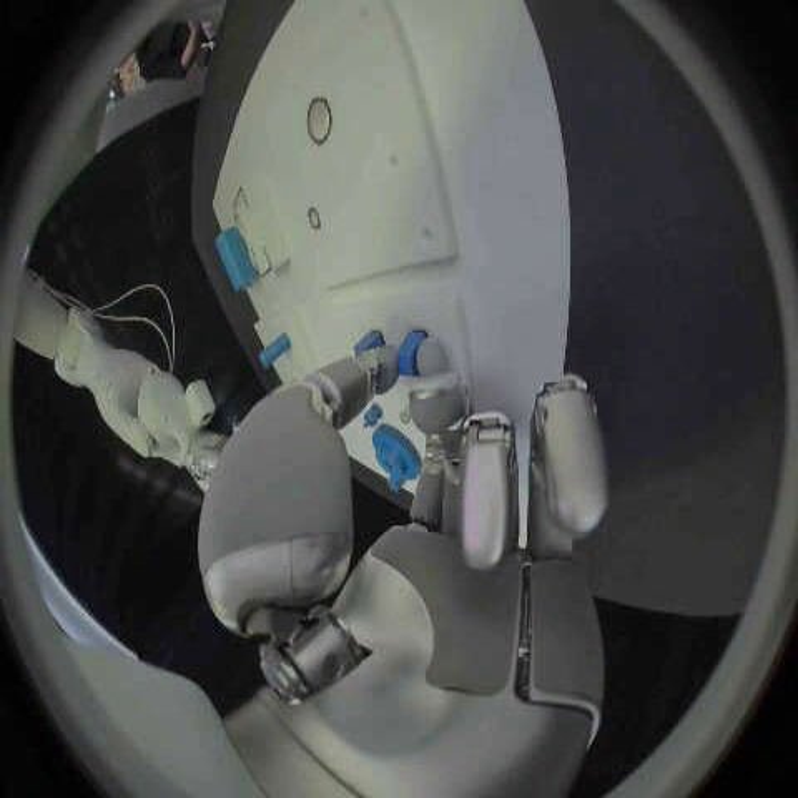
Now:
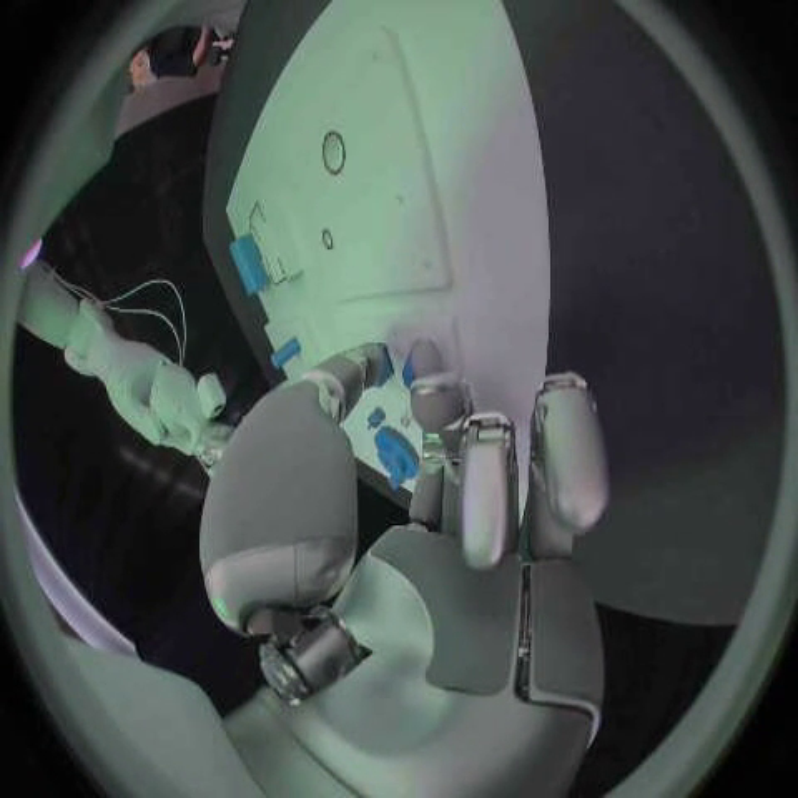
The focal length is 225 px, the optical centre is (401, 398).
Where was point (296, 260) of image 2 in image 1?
[282, 246]
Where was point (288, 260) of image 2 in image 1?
[274, 247]
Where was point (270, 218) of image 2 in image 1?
[254, 204]
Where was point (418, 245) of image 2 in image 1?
[416, 212]
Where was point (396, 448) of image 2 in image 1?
[395, 447]
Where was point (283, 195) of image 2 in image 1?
[267, 177]
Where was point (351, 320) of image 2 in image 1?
[342, 307]
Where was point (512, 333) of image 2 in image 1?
[527, 311]
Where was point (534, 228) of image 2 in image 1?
[550, 188]
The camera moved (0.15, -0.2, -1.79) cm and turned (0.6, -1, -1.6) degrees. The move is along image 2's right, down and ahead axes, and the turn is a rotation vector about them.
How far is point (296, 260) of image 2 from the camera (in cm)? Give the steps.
Match in image 1: (282, 246)
Lens distortion: too large to triangulate
Depth ≈ 18.3 cm
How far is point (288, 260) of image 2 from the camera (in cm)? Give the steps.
Match in image 1: (274, 247)
Lens distortion: too large to triangulate
Depth ≈ 18.0 cm
